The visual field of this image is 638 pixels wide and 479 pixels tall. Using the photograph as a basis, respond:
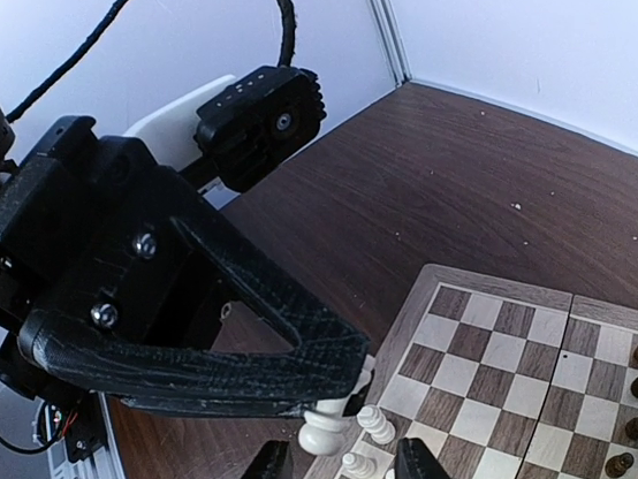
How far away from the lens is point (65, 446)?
384 millimetres

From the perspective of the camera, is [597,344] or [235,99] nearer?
[235,99]

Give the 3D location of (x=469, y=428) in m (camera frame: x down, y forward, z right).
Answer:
(0.136, 0.244, 0.107)

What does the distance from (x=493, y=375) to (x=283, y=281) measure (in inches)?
9.40

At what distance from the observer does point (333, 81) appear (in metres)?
0.681

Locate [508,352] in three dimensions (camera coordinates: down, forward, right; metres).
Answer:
(0.088, 0.271, 0.147)

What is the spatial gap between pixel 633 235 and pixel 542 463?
0.847 ft

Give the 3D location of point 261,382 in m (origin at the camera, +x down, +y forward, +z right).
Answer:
(0.032, 0.082, -0.013)

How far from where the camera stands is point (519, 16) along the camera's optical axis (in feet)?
1.427

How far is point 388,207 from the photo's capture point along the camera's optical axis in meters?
0.471

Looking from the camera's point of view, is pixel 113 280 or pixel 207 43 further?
pixel 207 43

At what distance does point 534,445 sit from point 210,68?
618mm

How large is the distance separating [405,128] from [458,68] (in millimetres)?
164

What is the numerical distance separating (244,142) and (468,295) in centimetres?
25.3

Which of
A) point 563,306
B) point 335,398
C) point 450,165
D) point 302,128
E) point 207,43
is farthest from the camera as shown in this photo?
point 207,43

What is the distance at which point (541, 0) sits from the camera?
388 millimetres

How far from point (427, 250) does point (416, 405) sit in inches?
7.09

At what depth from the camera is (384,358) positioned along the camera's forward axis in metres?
0.312

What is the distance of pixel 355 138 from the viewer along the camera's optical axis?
2.012 ft

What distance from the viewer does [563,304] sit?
10.92 inches

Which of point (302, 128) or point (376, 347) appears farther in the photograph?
point (376, 347)

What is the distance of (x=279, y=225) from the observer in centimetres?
52.8

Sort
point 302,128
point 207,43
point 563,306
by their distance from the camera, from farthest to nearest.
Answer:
point 207,43, point 563,306, point 302,128
